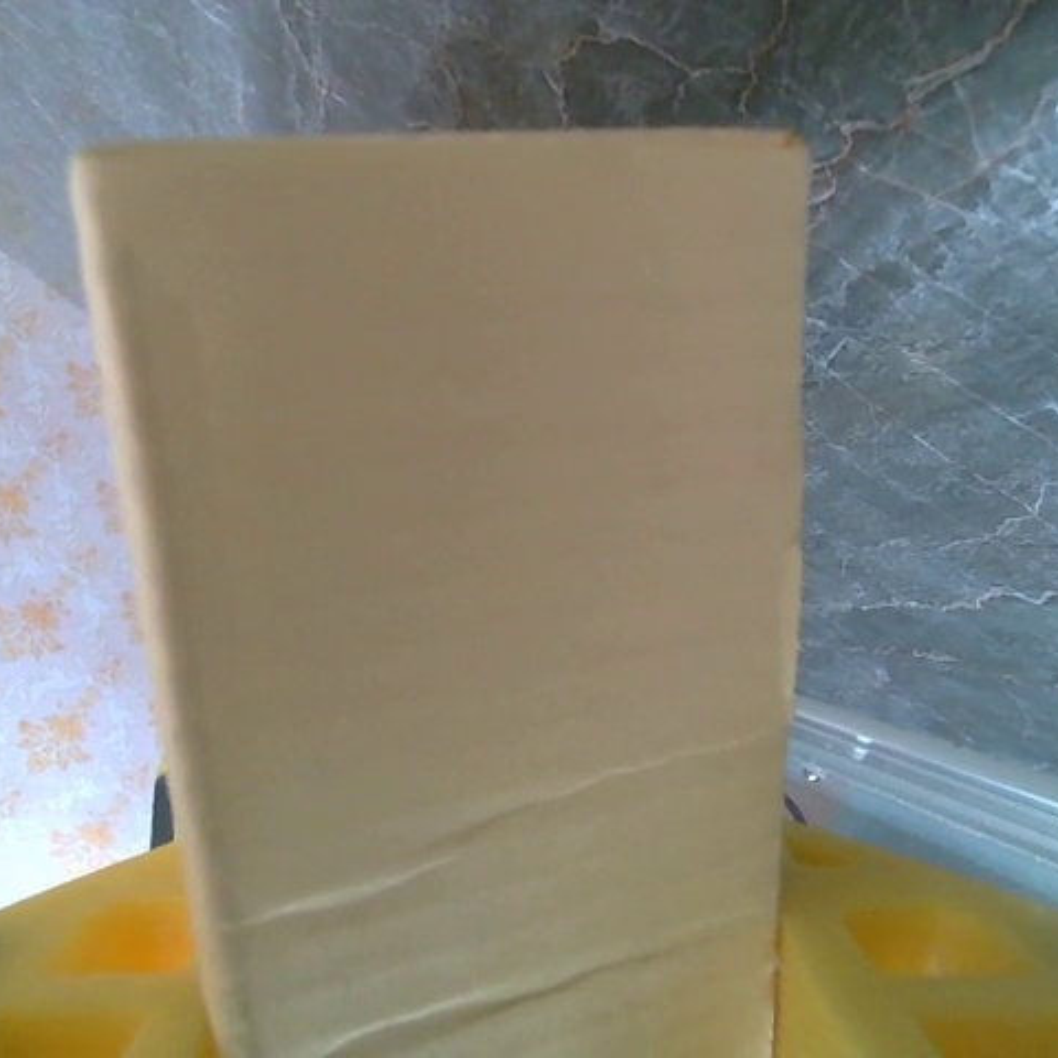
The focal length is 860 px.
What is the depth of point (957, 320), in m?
0.12
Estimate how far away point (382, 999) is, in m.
0.06
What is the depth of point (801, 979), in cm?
6.1
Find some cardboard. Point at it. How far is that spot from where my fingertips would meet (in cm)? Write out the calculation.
Where the fingertips would meet: at (534, 846), depth ≈ 9.3 cm
Cardboard: at (457, 408), depth ≈ 5.1 cm
Ahead = object depth - fingertip depth = 5.1 - 9.3 = -4.2 cm
Right of the fingertips ≈ -0.5 cm
Down from the fingertips ≈ -4.2 cm
Total distance = √(ahead² + right² + down²) = √((-4.2)² + (-0.5)² + (-4.2)²) = 6.0 cm
